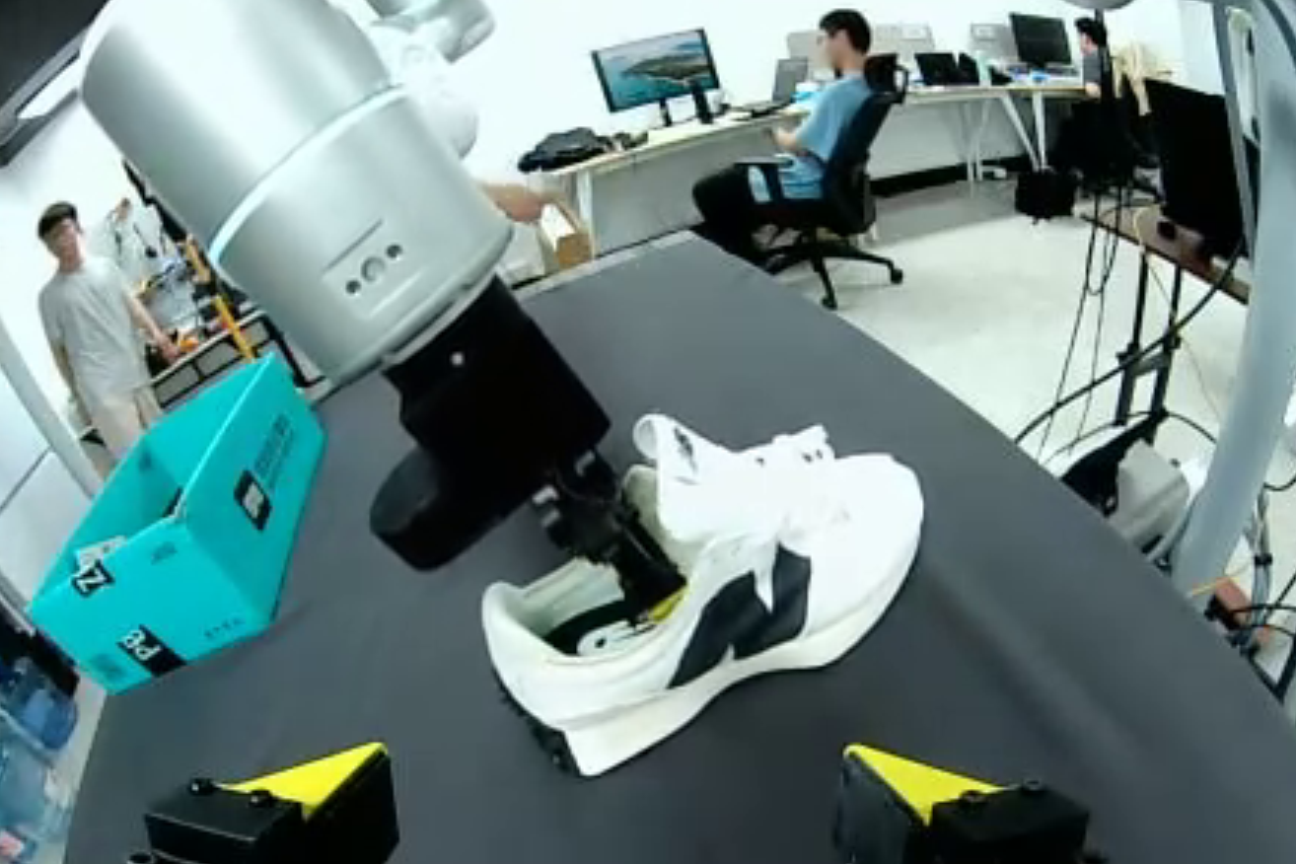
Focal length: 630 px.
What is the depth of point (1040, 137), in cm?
267.5
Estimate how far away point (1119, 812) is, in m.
0.220
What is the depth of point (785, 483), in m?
0.338
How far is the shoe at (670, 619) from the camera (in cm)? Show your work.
Actual span: about 23.9 cm
Edges: (553, 748), (828, 447)
Span in pixels = sqrt((828 - 553)^2 + (748 - 447)^2) = 408 px
Distance from the camera = focal length * actual span / span in pixels = 630 * 23.9 / 408 = 36.9 cm
